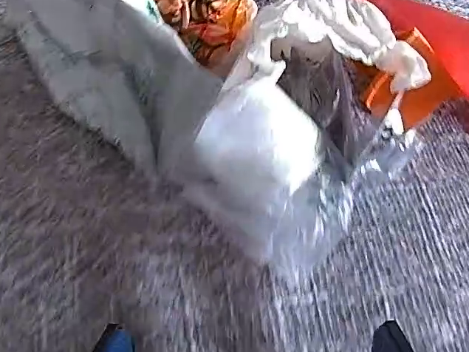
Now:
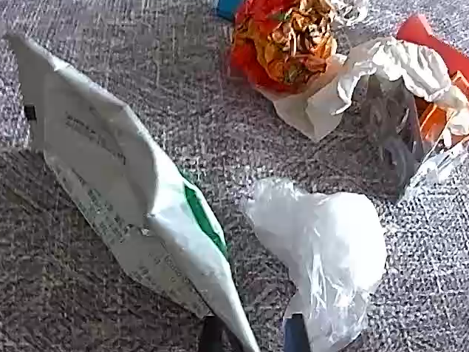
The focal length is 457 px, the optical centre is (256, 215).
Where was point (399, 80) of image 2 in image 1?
[325, 40]
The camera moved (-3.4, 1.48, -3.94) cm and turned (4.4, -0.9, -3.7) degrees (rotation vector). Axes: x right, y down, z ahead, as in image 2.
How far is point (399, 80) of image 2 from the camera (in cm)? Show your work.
Same point in image 1: (325, 40)
Lens distortion: too large to triangulate
Estimated depth ≈ 18.7 cm
